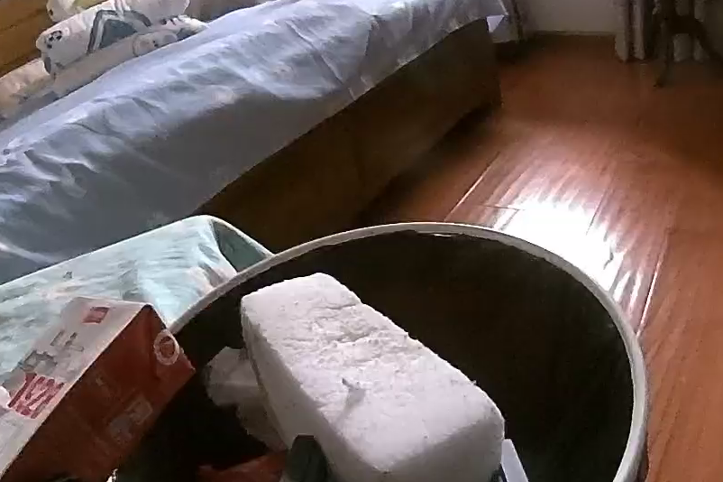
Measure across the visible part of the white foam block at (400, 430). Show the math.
Physical size ~ 3.2 cm
Opposite edges: (329, 469), (479, 388)
Size in pixels = sqrt((479 - 329)**2 + (469 - 388)**2) = 170 px
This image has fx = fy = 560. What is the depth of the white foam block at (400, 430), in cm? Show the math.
Depth = focal length * physical size / size in pixels = 560 * 3.2 / 170 = 10.5 cm
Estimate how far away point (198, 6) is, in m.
2.11
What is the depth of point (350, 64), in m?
1.09
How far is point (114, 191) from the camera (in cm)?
72.1
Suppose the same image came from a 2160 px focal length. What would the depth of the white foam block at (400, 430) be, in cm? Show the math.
Depth = focal length * physical size / size in pixels = 2160 * 3.2 / 170 = 40.7 cm
